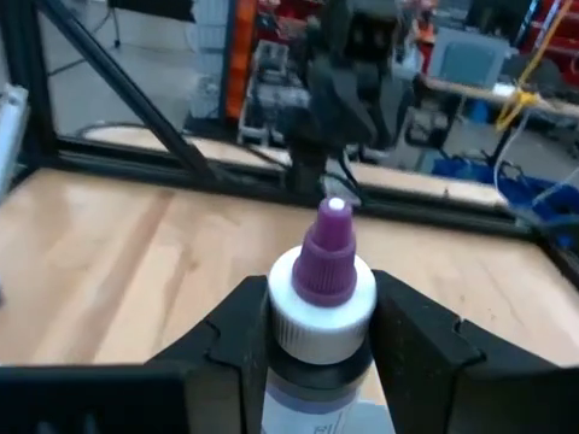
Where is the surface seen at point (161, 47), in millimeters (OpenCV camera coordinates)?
(-1376, -1814, 4155)

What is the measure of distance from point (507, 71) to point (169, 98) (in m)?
2.27

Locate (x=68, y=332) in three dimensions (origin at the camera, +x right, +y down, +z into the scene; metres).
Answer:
(-0.185, 0.096, 0.321)

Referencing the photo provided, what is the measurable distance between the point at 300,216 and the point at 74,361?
31.8 cm

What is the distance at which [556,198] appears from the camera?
97.54 inches

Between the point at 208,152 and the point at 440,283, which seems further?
the point at 208,152

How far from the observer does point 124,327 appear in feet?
1.10

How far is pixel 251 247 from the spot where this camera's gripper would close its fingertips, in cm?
35.5

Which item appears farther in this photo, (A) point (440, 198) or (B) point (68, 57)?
(B) point (68, 57)

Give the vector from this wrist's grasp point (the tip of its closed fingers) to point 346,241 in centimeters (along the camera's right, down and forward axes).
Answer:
(0.4, -1.3, -2.3)

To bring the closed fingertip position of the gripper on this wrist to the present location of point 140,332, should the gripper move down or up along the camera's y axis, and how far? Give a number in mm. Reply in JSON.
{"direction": "down", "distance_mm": 81}

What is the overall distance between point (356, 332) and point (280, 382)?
23 mm

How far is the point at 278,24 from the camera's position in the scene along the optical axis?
197.8 cm

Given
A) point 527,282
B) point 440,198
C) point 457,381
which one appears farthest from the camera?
point 440,198

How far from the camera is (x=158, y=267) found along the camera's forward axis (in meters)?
0.41

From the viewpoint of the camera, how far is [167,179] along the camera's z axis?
1.746 ft

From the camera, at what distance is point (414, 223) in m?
0.57

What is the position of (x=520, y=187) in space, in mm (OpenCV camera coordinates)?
(1485, -190, 2542)

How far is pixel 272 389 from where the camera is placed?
0.330 feet

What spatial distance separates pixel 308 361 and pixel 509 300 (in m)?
0.45

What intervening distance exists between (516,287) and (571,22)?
4698 mm

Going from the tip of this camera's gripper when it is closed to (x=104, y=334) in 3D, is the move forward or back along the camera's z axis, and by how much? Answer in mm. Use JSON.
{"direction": "forward", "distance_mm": 216}

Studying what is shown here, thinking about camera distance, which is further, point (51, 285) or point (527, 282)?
point (527, 282)

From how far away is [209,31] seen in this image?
2.27 metres

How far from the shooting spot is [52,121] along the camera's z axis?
1.638 feet

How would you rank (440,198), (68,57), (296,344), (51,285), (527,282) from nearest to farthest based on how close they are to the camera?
(296,344)
(51,285)
(527,282)
(440,198)
(68,57)

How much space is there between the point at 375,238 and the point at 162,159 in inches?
12.54
